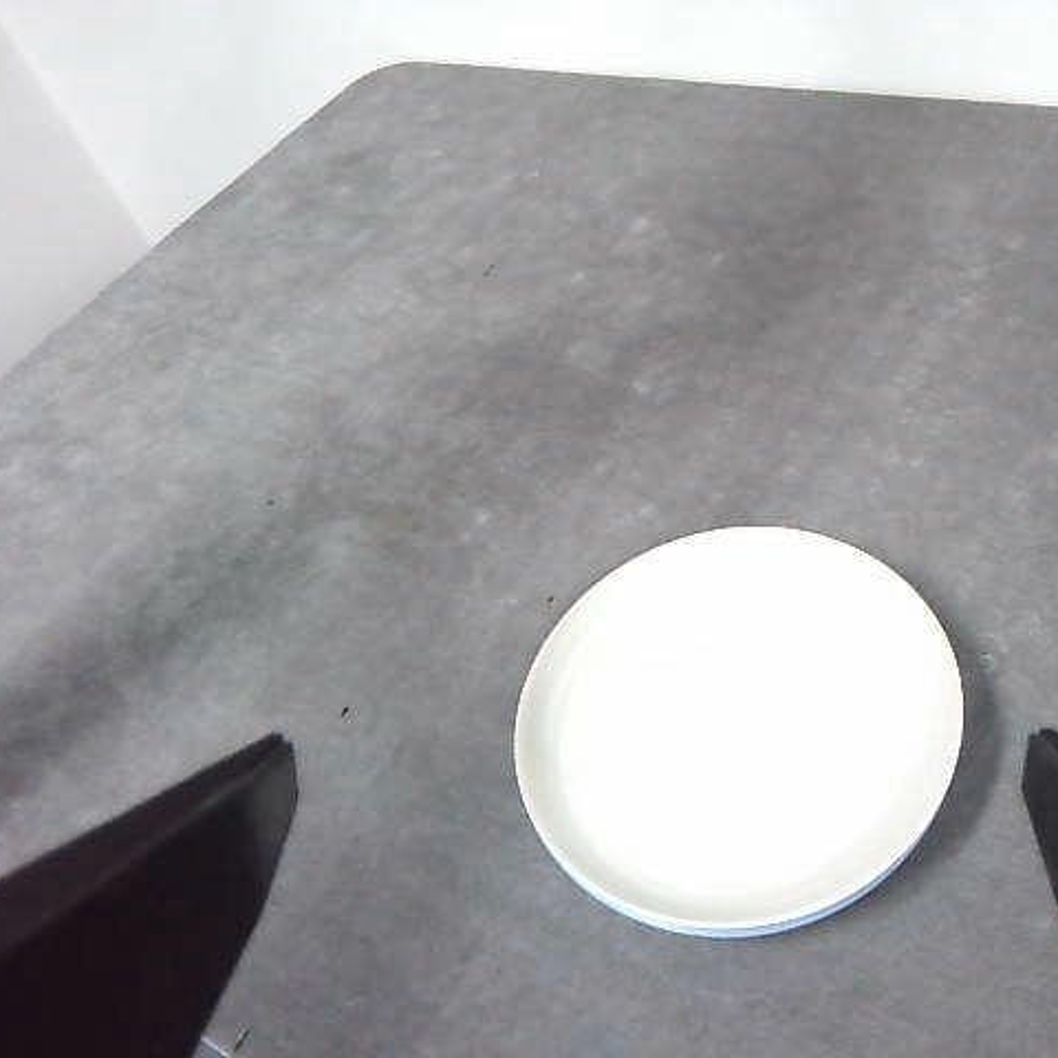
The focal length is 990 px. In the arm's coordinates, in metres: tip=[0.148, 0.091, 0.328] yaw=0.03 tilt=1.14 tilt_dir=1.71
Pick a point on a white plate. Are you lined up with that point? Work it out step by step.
White plate: pixel (741, 717)
Where the gripper would land if lowered straight down: below the image
Error right in the image ~ -0.031 m
Error up in the image ~ 0.195 m
Image right, in the arm's axes = (cos(yaw), sin(yaw)) = (cos(0.03), sin(0.03)) = (1.000, 0.030)
Image up, in the arm's axes = (-sin(yaw), cos(yaw)) = (-0.030, 1.000)
Move = error right * image right + error up * image up = -0.031 * (1.000, 0.030) + 0.195 * (-0.030, 1.000) = (-0.037, 0.194) m
Target = tip + move = (0.148, 0.091) + (-0.037, 0.194) = (0.111, 0.285) m
Length of the move = sqrt((-0.037)**2 + 0.194**2) = 0.197 m
Lined up (within 0.02 m)? 0.197 >= 0.02, so no
